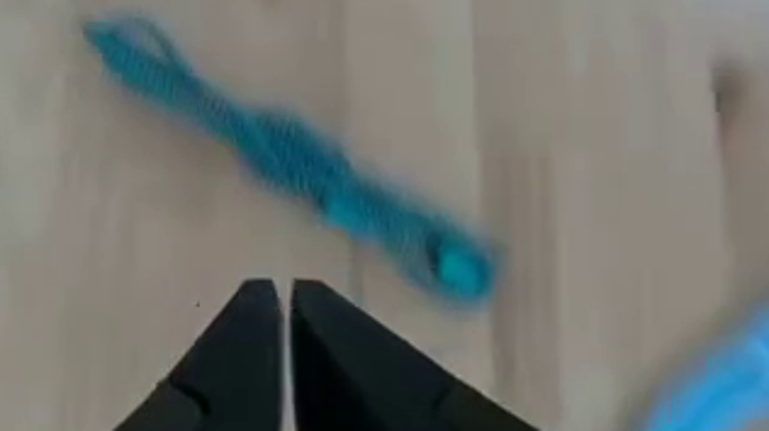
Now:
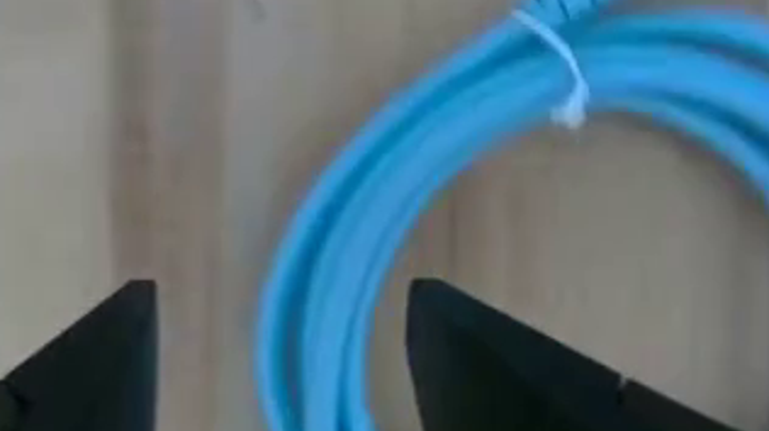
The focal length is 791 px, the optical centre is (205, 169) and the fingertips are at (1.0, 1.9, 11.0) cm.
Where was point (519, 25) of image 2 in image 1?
[754, 346]
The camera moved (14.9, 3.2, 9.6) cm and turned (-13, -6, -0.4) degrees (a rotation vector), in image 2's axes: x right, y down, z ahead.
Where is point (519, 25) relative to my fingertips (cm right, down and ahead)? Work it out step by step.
Match in image 1: (754, 346)
Lens distortion: small
With the camera's turn undone = (754, 346) rotated by (13, 6, 0.4) degrees = (869, 175)
Parallax in x = 869 - 519 = 350 px
Pixels from centre = 869 - 205 = 664 px
Depth = (focal length * move right - pixels from centre * move ahead) / parallax = (791 * 14.9 - 664 * 9.6) / 350 = (11785.9 - 6374.4) / 350 = 5411.5 / 350 = 15.5 cm
Right of the camera = (x - centre x) * depth / focal length = (519 - 205) * 15.5 / 791 = 6.2 cm
Down from the camera = (y - centre y) * depth / focal length = (25 - 169) * 15.5 / 791 = -2.8 cm
From the fingertips = (right, down, depth) - fingertips = (6.2, -2.8, 15.5) - (1.0, 1.9, 11.0) = (5.2, -4.7, 4.5) cm
Is that point where the fingertips would close? no
